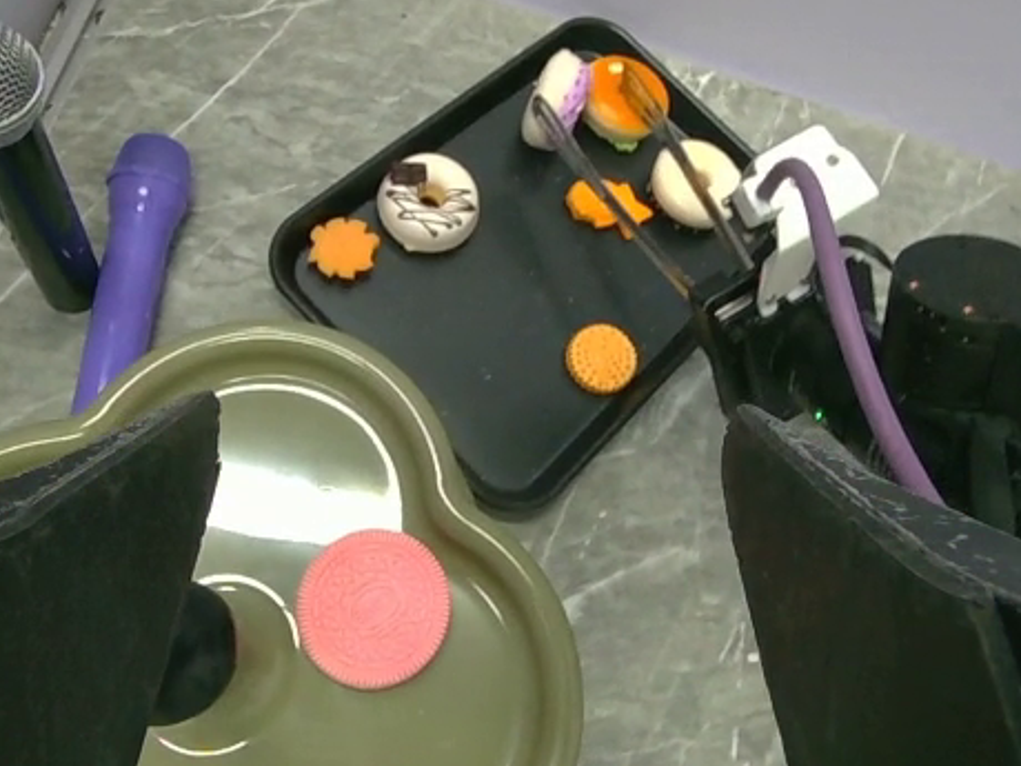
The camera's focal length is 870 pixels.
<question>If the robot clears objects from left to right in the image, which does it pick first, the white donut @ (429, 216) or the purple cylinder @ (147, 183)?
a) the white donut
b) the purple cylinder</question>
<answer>b)</answer>
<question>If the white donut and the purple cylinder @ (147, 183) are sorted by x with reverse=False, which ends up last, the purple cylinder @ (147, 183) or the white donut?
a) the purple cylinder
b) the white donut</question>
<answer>b)</answer>
